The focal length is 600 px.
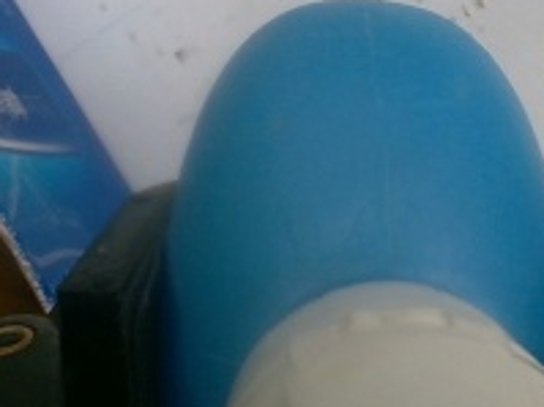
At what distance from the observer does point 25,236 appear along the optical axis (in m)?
0.243

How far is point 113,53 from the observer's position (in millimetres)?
386

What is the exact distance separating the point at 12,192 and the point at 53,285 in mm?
43

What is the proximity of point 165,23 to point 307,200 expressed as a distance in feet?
1.102

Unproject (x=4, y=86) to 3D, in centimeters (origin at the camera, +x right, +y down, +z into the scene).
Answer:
(-13.3, -5.9, 29.8)

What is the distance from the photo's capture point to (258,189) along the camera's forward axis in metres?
0.078

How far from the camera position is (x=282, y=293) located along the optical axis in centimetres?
7.2

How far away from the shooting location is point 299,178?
77 millimetres

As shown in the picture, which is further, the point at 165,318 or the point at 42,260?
the point at 42,260

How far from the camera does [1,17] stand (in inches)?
13.58

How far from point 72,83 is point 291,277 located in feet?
1.165

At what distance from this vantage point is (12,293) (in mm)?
375

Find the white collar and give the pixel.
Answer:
(408,400)

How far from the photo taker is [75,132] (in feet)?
1.169

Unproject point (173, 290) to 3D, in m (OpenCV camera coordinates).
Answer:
(-0.014, 0.012, 0.083)

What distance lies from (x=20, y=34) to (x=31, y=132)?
9.4 centimetres

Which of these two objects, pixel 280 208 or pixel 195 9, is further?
pixel 195 9

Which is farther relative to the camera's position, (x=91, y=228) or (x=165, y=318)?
(x=91, y=228)
